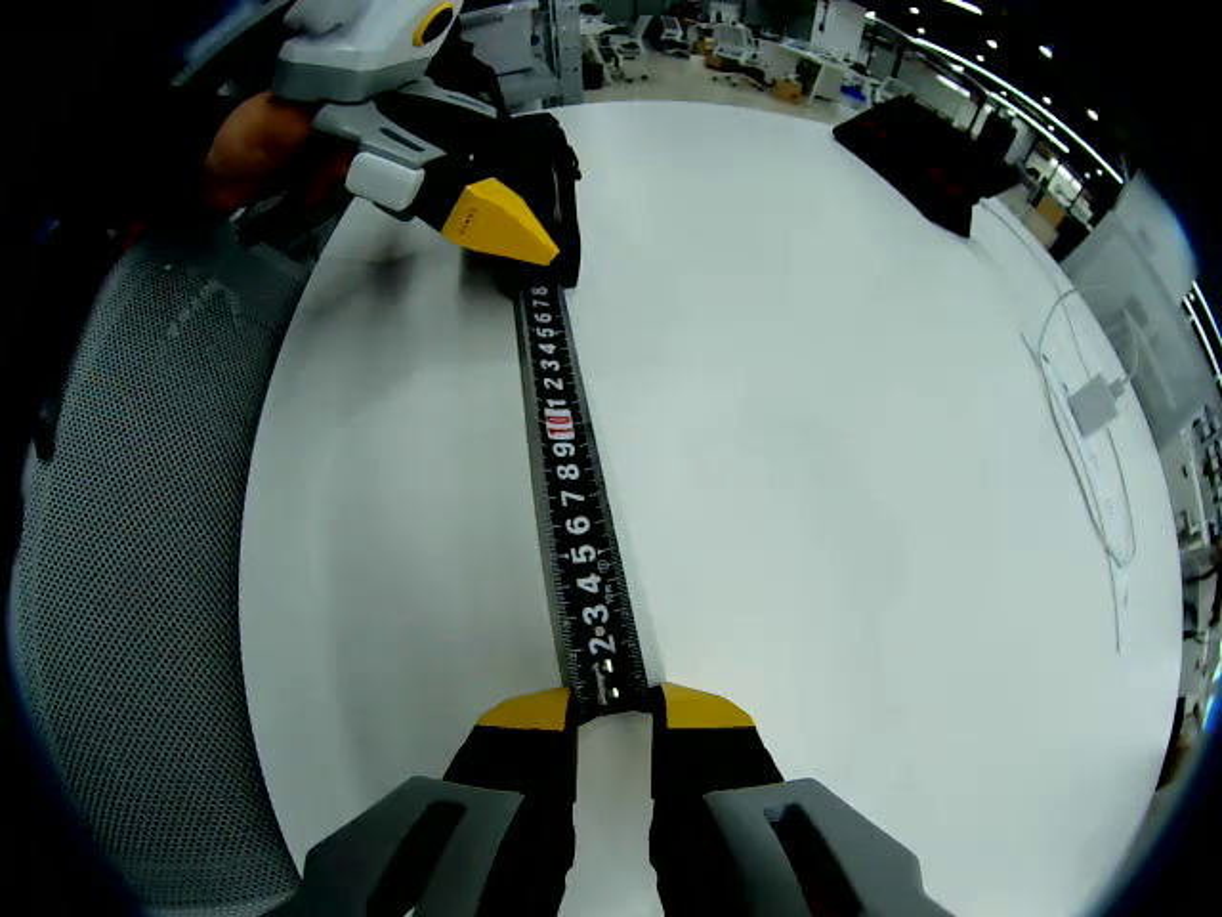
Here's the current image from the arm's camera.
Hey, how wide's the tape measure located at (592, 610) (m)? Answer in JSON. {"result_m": 0.022}
